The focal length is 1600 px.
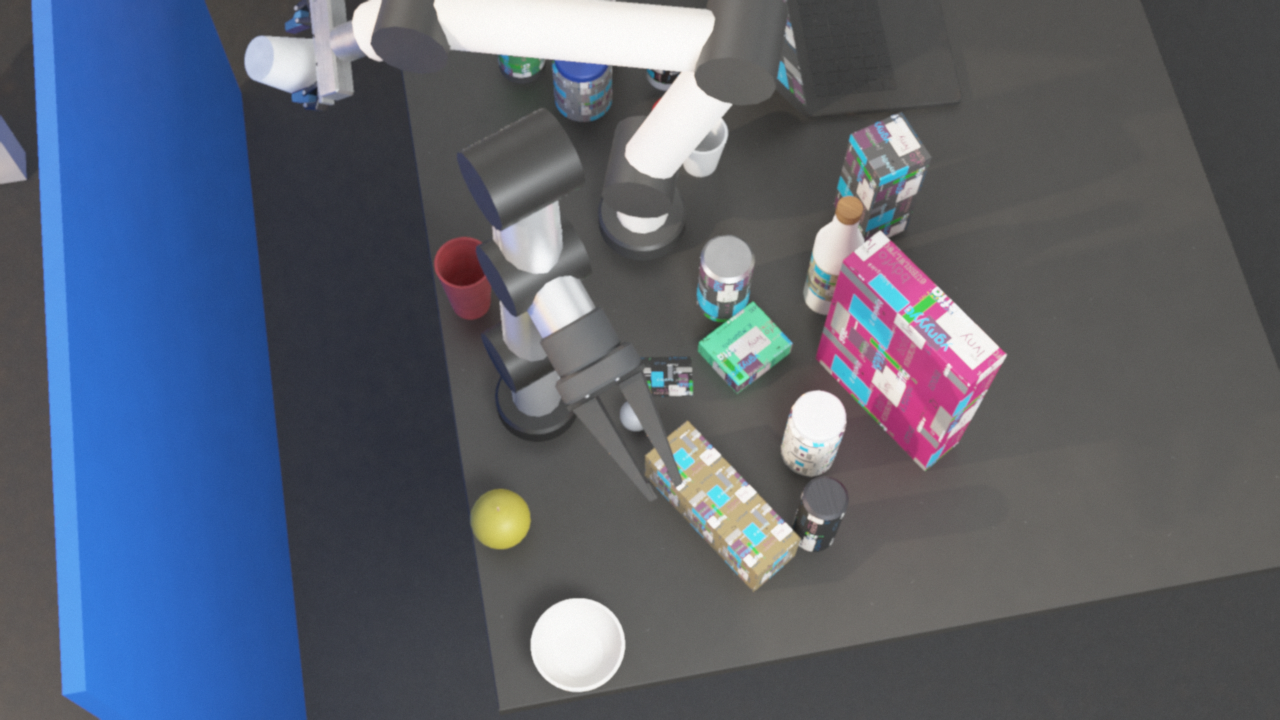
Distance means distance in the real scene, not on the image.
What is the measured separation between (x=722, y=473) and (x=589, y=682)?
0.289 meters

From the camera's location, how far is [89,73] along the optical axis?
5.950 feet

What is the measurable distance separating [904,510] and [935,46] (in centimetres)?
67.4

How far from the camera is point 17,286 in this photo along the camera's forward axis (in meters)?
2.873

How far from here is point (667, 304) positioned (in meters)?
2.060

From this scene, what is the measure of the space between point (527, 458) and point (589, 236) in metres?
0.318

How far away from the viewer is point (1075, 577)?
1.921 m

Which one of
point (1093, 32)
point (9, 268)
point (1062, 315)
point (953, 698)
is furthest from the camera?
point (9, 268)

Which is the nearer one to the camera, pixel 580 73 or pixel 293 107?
pixel 580 73

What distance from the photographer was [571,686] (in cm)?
184.0

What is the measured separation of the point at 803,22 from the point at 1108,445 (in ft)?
2.347

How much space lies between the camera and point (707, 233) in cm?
210.2

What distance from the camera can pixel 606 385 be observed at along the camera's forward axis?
1.567 m

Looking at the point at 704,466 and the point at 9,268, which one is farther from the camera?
the point at 9,268

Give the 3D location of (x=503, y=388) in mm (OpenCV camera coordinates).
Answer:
(-169, 35, 1974)

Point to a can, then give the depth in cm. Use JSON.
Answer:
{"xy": [724, 277], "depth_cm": 194.0}

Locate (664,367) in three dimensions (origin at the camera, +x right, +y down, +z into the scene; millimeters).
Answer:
(31, 10, 2024)

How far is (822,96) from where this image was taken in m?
2.174
